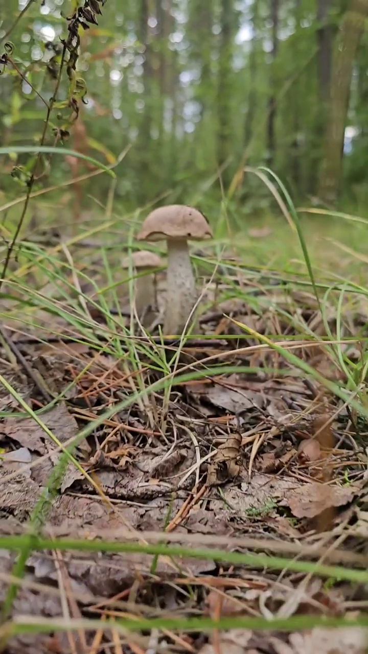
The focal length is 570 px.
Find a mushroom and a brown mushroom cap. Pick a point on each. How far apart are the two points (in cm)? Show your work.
Mushroom: at (177, 257), depth ≈ 52.5 cm
Brown mushroom cap: at (175, 224), depth ≈ 48.6 cm
Gap across the image ≈ 2.3 cm
Depth gap = 52.5 − 48.6 = 3.9 cm
Total distance = √(gap across the image² + depth gap²) = √(2.3² + 3.9²) = 4.5 cm
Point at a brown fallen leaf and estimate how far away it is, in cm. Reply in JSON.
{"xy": [317, 498], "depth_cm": 34.4}
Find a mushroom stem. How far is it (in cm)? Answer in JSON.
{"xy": [179, 287], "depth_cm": 51.9}
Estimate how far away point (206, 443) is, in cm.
39.5
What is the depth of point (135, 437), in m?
0.406
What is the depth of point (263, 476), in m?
0.373
